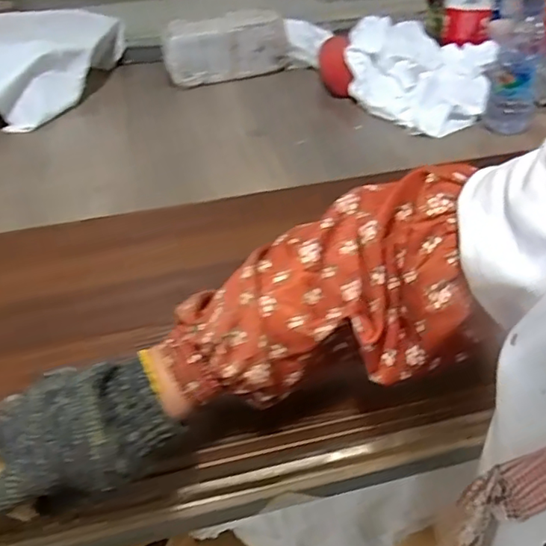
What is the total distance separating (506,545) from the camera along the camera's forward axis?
0.712ft

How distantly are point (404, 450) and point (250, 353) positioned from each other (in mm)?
197

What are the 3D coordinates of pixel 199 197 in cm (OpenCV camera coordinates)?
(-10.6, -11.0, 78.4)

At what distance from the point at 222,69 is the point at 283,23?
0.152 metres

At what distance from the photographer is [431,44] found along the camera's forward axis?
94.5 cm

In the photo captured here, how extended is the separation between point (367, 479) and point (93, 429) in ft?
0.861

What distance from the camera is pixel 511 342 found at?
25.0cm

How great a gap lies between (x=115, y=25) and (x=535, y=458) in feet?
3.660

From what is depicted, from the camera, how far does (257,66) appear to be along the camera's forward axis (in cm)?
105.7

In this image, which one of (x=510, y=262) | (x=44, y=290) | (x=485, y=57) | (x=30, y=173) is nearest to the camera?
(x=510, y=262)

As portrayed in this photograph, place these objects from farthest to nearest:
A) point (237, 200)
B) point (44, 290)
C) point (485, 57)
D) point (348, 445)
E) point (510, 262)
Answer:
1. point (485, 57)
2. point (237, 200)
3. point (44, 290)
4. point (348, 445)
5. point (510, 262)

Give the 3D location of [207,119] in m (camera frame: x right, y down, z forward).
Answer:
(-0.129, -0.301, 1.052)

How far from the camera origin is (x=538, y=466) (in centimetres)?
21.7

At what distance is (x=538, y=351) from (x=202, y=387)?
20.5 centimetres

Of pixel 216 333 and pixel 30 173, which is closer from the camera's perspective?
pixel 216 333

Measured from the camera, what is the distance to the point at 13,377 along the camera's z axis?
0.467 metres

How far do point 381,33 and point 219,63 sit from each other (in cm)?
30.6

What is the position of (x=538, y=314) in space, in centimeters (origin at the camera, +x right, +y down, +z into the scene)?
(11.6, 1.8, 24.1)

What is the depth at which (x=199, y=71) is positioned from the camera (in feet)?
3.361

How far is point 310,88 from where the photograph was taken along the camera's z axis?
1.102 metres

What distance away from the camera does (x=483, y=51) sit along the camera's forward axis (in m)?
0.932

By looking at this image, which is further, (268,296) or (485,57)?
(485,57)
